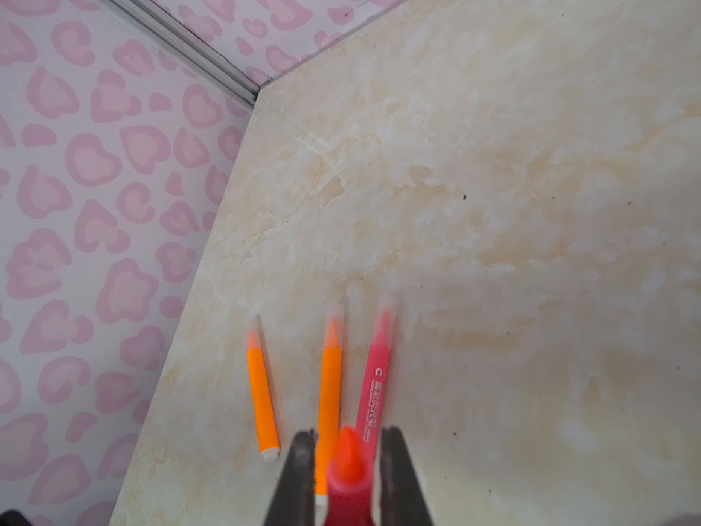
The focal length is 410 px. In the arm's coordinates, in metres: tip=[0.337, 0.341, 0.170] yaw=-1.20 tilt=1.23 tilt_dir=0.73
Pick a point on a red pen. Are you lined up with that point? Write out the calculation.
Red pen: at (347, 493)
Where the gripper would land, going straight down: (338, 455)
Error right in the picture ≈ 0.004 m
Error up in the picture ≈ -0.007 m
Picture right, in the arm's axes = (cos(yaw), sin(yaw)) = (cos(-1.20), sin(-1.20)) = (0.362, -0.932)
Picture up, in the arm's axes = (-sin(yaw), cos(yaw)) = (0.932, 0.362)
Move = error right · picture right + error up · picture up = 0.004 · (0.362, -0.932) + (-0.007) · (0.932, 0.362) = (-0.005, -0.006) m
Goal = tip + move = (0.337, 0.341) + (-0.005, -0.006) = (0.332, 0.335) m
Distance to move = √((-0.005)² + (-0.006)²) = 0.008 m
Lined up (within 0.02 m)? 0.008 < 0.02, so yes
